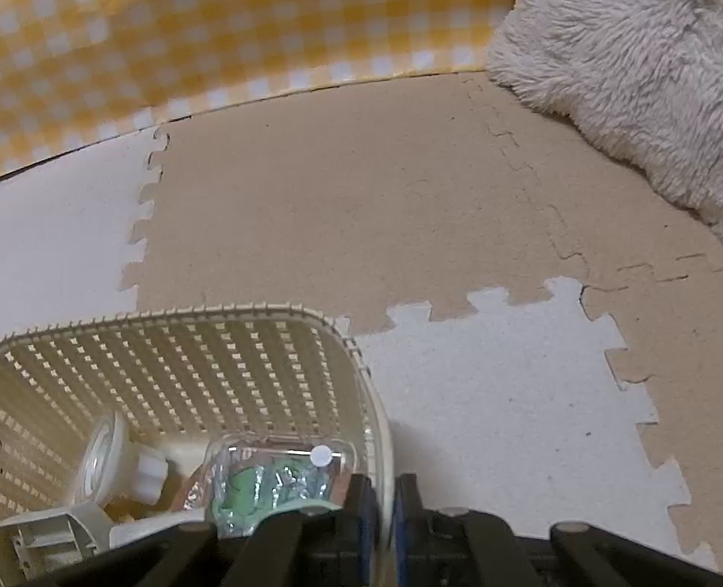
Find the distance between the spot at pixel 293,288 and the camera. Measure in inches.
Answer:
13.2 inches
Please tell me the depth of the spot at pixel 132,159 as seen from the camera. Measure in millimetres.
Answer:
462 millimetres
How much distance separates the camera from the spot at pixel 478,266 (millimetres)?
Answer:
329 millimetres
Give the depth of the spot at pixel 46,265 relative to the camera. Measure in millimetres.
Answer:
387 millimetres
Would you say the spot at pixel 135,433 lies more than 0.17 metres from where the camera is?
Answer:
Yes
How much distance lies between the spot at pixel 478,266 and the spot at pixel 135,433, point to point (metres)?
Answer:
0.219 metres
